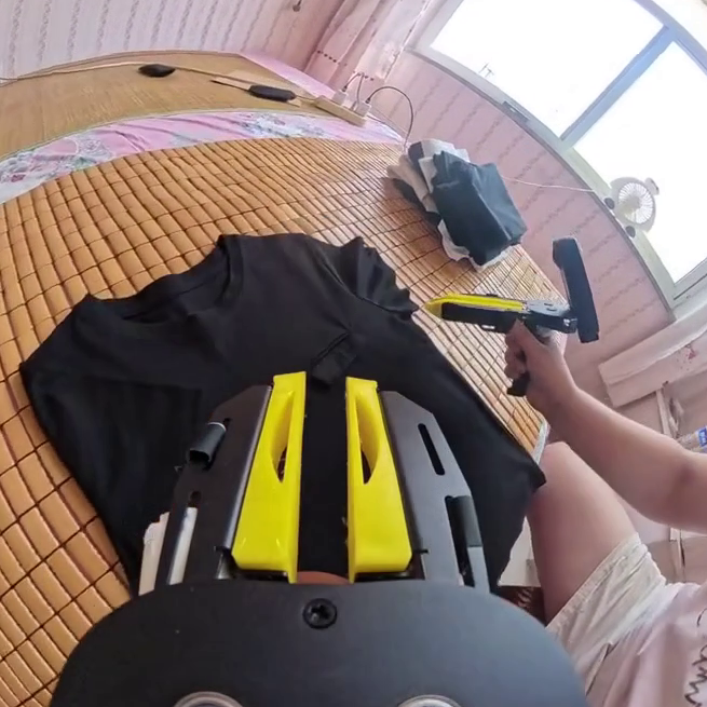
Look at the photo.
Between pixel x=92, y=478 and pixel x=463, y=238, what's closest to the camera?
Pixel x=92, y=478.
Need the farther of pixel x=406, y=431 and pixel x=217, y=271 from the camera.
Pixel x=217, y=271.
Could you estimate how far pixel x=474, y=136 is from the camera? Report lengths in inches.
53.1 inches.
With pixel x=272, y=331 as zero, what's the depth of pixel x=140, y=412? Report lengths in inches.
-4.5 inches.
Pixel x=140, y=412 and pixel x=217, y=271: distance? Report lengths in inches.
7.7 inches.
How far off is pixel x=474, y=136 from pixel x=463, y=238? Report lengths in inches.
48.6 inches.
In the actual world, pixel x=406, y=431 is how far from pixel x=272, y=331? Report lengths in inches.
11.1 inches.
